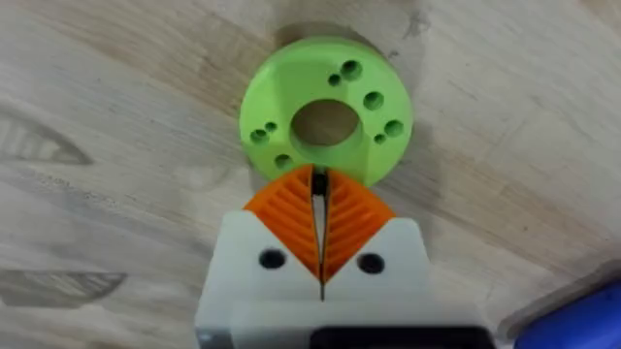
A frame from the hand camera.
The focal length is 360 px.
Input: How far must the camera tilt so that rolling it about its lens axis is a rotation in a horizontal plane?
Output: 34°.
